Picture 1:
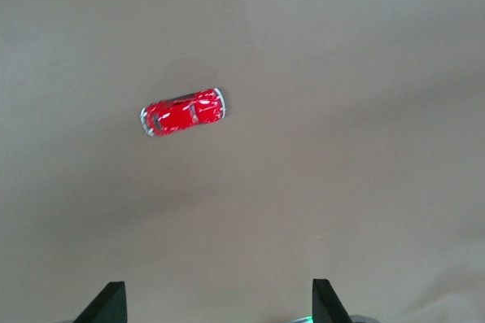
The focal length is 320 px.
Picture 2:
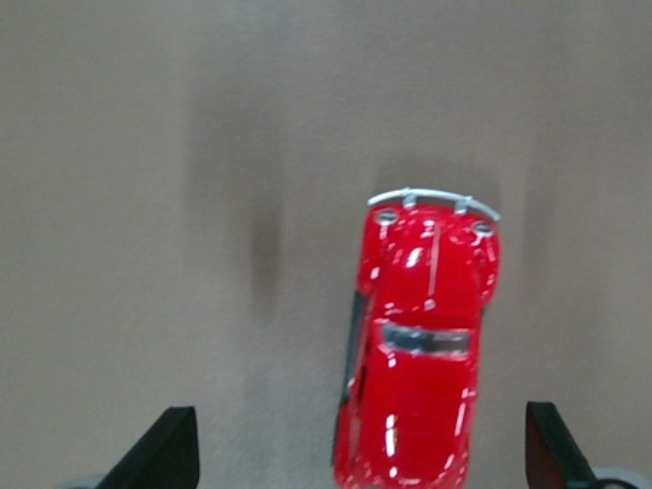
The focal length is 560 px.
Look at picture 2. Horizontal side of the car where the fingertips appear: left
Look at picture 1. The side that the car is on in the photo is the left.
